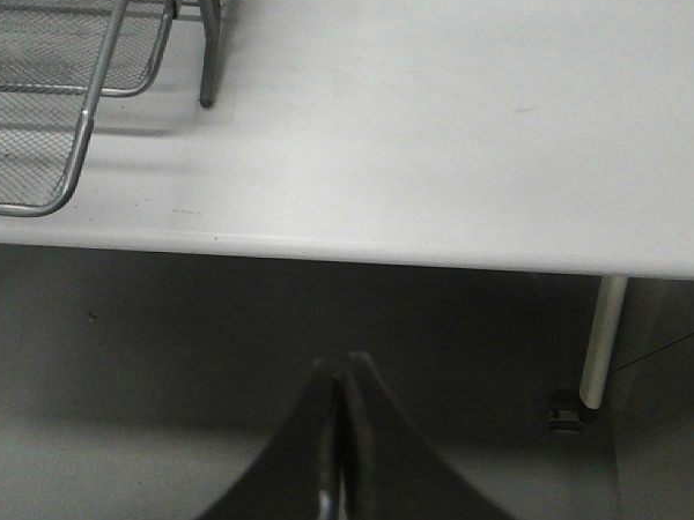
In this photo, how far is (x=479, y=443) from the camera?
1044mm

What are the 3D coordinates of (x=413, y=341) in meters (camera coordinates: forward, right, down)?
(1.109, 0.129, 0.158)

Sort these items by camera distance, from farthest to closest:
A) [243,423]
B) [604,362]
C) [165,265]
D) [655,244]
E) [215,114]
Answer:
[165,265] > [243,423] > [604,362] > [215,114] > [655,244]

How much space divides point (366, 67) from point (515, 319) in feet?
2.589

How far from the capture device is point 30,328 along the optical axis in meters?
1.122

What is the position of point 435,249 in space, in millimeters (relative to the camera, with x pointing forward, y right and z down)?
(396, 61, -8)

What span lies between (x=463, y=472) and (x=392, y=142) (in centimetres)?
77.7

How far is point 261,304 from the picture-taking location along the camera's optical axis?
113.2cm

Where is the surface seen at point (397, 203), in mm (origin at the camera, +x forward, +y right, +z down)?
(408, 36, -40)

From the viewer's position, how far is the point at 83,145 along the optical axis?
29.1 centimetres

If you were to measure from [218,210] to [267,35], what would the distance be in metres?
0.164

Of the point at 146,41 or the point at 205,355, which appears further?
the point at 205,355

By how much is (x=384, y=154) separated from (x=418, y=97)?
0.191 ft

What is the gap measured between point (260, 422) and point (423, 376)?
316mm

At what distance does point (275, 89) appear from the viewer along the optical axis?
1.459 ft

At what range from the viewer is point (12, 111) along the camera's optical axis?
0.435m

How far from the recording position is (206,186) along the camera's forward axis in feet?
1.350

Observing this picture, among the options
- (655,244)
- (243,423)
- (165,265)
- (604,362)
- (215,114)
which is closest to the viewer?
(655,244)

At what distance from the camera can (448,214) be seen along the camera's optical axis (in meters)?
0.405

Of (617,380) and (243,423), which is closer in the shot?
(617,380)

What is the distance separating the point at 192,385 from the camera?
108.0 cm

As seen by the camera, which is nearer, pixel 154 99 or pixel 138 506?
pixel 154 99

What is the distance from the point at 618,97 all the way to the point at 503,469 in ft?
2.521
